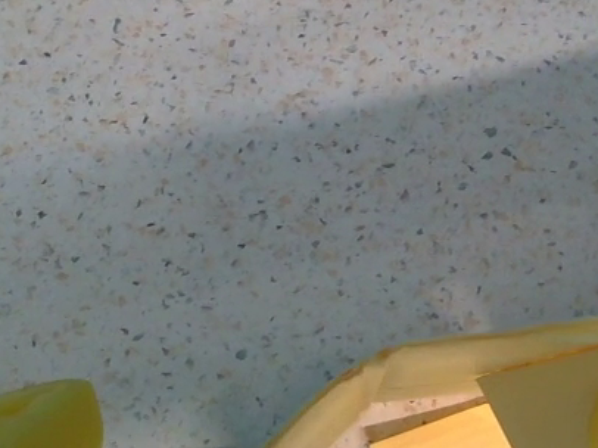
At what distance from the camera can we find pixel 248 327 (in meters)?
0.18

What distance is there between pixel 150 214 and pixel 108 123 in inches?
1.46

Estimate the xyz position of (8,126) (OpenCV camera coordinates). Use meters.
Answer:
(-0.099, -0.034, 0.200)

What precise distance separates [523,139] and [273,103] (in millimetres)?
87

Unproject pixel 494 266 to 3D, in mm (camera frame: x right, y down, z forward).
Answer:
(62, 13, 179)

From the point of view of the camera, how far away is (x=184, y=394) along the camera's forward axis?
173mm

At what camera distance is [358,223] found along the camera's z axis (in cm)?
18.5

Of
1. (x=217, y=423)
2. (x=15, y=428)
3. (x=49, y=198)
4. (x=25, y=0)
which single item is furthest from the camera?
(x=25, y=0)

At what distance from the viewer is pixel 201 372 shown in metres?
0.17

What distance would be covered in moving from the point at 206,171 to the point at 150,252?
32mm

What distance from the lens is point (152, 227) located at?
0.19 m

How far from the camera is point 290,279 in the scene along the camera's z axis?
0.595 feet

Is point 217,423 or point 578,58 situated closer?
point 217,423

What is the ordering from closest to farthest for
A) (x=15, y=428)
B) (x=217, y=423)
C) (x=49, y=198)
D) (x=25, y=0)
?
1. (x=15, y=428)
2. (x=217, y=423)
3. (x=49, y=198)
4. (x=25, y=0)

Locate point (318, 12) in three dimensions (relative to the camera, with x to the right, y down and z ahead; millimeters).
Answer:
(7, -78, 208)

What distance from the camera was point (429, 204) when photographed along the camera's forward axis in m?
0.19

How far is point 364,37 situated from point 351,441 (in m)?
0.14

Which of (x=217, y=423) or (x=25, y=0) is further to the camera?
(x=25, y=0)

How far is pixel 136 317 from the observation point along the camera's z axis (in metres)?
0.18

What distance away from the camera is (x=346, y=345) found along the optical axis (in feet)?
0.57
